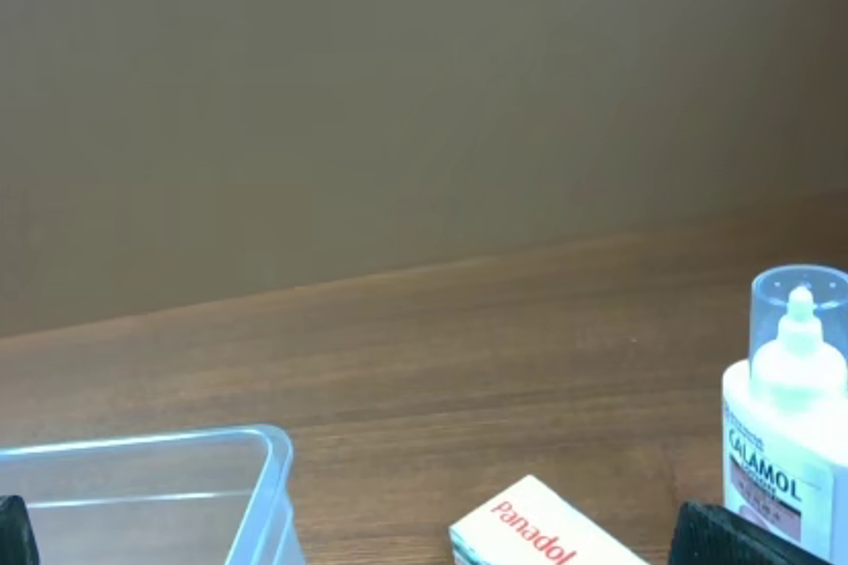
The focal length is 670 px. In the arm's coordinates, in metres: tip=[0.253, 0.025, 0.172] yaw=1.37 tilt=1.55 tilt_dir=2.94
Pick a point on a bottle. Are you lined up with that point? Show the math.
Bottle: at (808, 447)
Going straight down, the gripper lands: below the image
Gap right in the image: about 0.121 m
Gap up in the image: about 0.100 m
Image right, in the arm's axes = (cos(yaw), sin(yaw)) = (cos(1.37), sin(1.37)) = (0.199, 0.980)
Image up, in the arm's axes = (-sin(yaw), cos(yaw)) = (-0.980, 0.199)
Move = gap right * image right + gap up * image up = 0.121 * (0.199, 0.980) + 0.100 * (-0.980, 0.199) = (-0.074, 0.138) m
Goal = tip + move = (0.253, 0.025) + (-0.074, 0.138) = (0.179, 0.163) m
Distance to move = sqrt((-0.074)^2 + 0.138^2) = 0.157 m
Lined up (within 0.02 m)? 0.157 >= 0.02, so no
